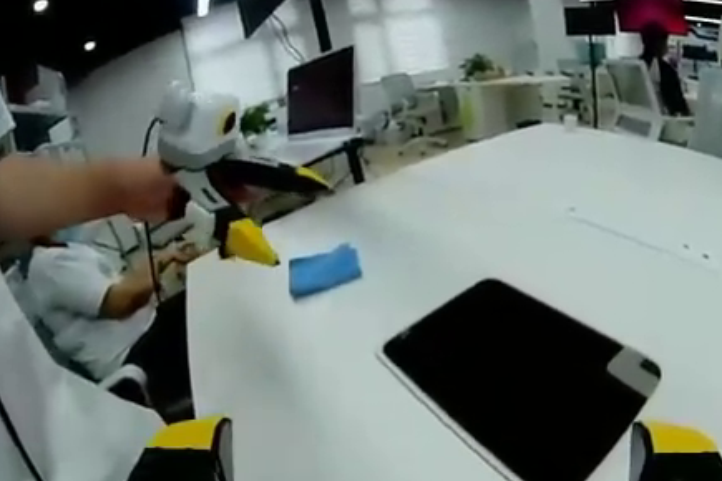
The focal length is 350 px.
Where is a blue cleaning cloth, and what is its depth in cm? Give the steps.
Position in the image: (312, 272)
Edges: (290, 280), (357, 260)
Span in the image = √((357 − 290)² + (280 − 260)²) = 70 px
True span ≈ 10.1 cm
Depth = focal length × true span / span in the image = 350 × 10.1 / 70 = 50.5 cm
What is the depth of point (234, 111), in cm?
27.2
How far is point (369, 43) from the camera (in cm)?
399.8
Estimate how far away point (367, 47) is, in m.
4.003
